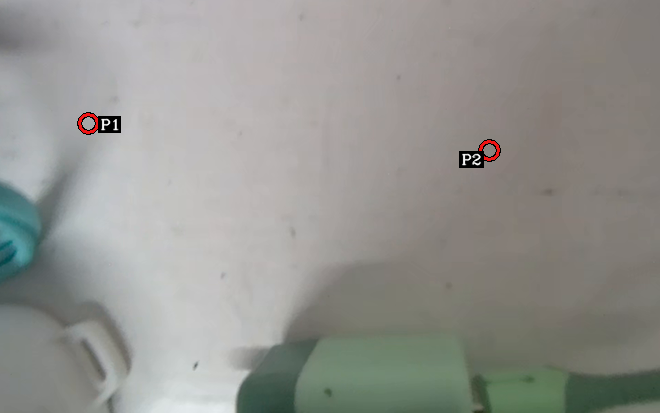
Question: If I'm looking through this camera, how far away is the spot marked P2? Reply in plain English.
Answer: I'd estimate 9.8 cm.

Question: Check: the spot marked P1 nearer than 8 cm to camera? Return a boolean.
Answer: False

